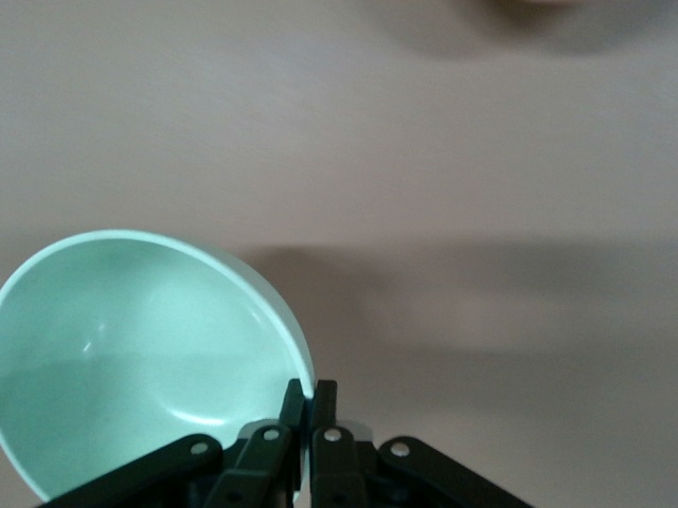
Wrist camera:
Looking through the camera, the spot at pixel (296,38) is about 21.7cm away.
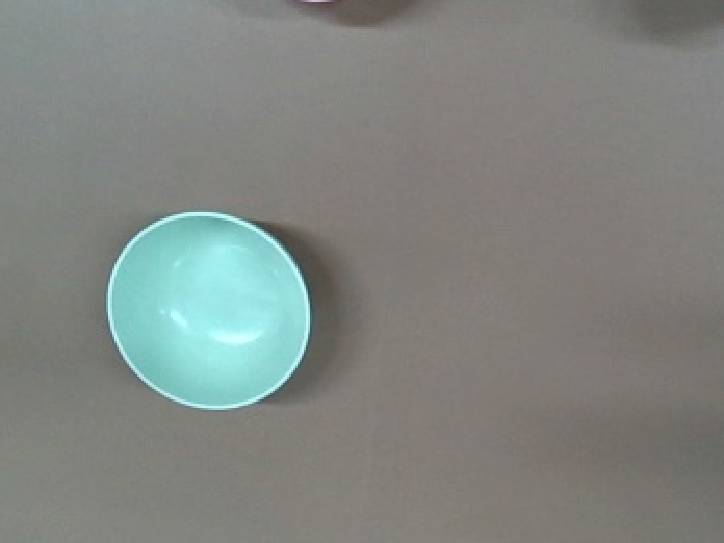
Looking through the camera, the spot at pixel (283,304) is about 58.2cm away.
